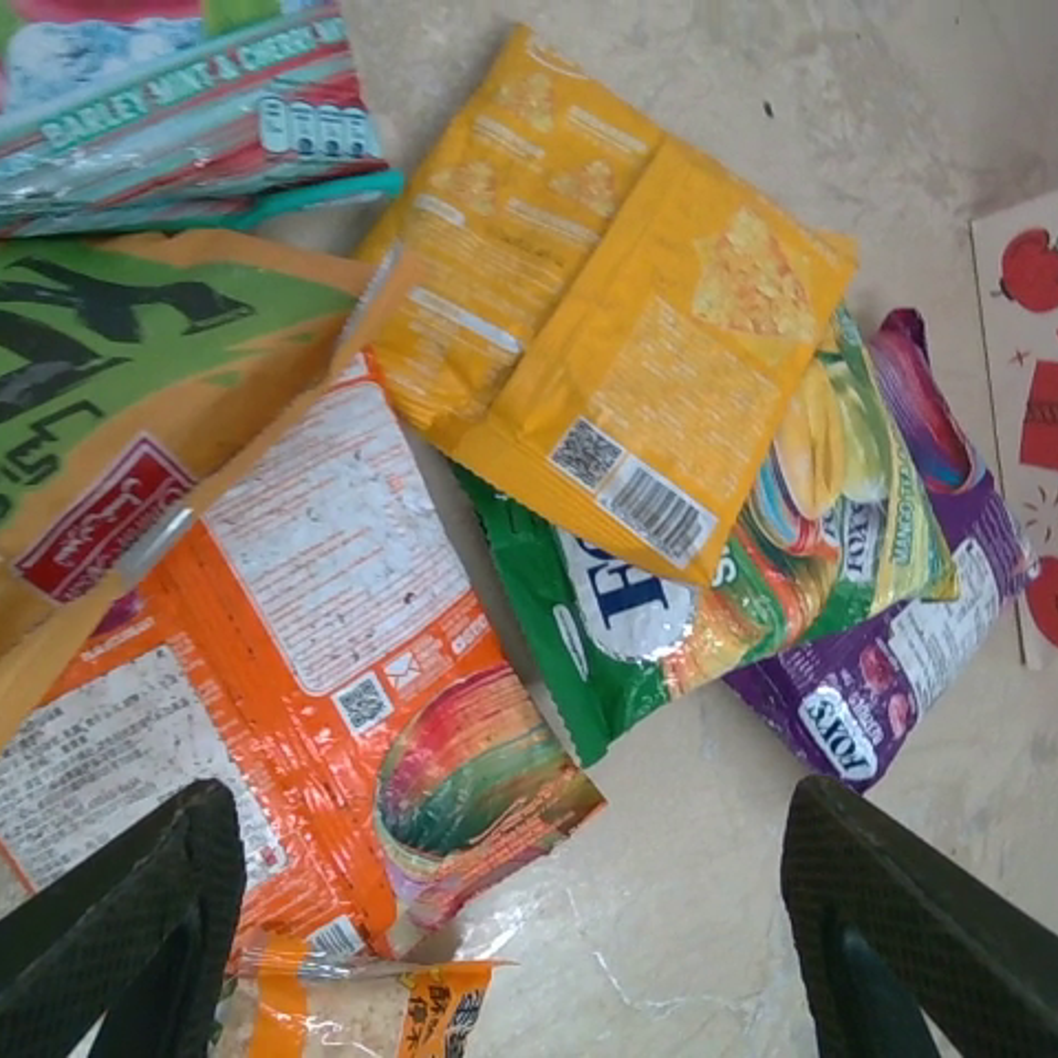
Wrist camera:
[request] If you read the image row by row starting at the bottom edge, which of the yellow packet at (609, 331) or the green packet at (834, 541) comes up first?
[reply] The green packet.
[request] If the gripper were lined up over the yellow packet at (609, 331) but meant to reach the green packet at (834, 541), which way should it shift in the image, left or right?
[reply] Right.
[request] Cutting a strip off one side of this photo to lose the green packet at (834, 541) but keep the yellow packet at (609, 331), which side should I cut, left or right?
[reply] Right.
